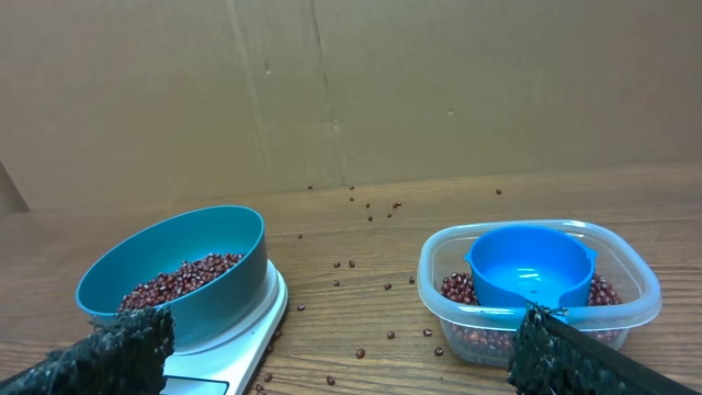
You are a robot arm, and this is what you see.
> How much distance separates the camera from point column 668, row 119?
approx. 51.0 centimetres
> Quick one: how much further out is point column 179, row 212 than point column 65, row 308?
approx. 23.5 centimetres
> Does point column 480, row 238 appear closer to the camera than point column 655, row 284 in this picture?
no
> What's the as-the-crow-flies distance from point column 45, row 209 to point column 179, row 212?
approx. 43.6 centimetres
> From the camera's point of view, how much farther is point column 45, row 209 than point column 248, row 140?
approx. 19.3 centimetres
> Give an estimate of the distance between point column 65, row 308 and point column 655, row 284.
approx. 62.4 centimetres
